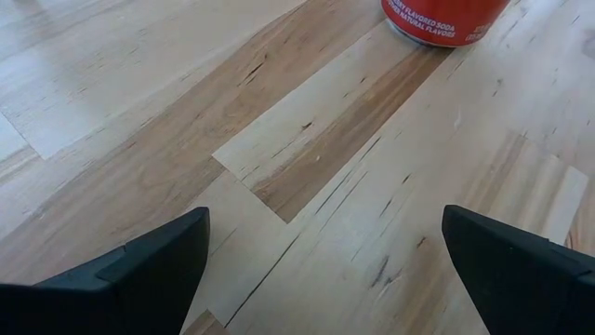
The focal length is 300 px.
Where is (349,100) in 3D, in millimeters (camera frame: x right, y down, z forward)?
(25, -35, 152)

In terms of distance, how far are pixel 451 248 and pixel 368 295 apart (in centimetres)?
3.3

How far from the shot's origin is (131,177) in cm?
12.1

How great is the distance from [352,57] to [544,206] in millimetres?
117

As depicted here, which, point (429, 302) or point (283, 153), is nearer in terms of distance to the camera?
point (429, 302)

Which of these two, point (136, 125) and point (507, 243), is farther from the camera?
point (136, 125)

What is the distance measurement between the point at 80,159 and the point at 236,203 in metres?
0.07

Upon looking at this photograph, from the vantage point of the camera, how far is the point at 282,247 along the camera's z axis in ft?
0.37

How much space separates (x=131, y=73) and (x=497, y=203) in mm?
182

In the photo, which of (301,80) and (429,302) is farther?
(301,80)

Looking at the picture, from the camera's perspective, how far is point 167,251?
78mm

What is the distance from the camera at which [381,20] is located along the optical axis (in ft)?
0.61

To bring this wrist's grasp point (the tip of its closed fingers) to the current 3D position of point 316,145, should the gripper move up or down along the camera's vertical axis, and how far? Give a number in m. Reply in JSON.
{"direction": "up", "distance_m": 0.030}

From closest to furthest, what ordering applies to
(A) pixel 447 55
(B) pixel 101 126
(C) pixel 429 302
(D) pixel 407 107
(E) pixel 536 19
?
1. (C) pixel 429 302
2. (B) pixel 101 126
3. (D) pixel 407 107
4. (A) pixel 447 55
5. (E) pixel 536 19

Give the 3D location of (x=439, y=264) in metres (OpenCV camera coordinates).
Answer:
(0.054, 0.037, 0.116)

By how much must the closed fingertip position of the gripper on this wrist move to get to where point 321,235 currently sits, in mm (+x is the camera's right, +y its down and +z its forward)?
(-2, 7, 8)

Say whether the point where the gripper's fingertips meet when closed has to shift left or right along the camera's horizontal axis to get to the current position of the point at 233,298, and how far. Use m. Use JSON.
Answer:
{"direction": "left", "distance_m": 0.033}

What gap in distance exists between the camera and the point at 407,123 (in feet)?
0.49

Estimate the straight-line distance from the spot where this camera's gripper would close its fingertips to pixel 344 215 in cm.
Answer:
1.5

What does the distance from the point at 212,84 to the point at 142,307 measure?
0.11 metres

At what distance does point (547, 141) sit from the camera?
0.15 metres

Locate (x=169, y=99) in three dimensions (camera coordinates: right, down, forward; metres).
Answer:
(-0.061, -0.033, 0.142)

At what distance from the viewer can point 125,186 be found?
119 millimetres

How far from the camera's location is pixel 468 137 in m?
0.15

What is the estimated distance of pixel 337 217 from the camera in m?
0.12

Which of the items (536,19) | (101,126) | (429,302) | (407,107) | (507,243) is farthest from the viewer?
(536,19)

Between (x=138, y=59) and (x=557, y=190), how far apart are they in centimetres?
21.2
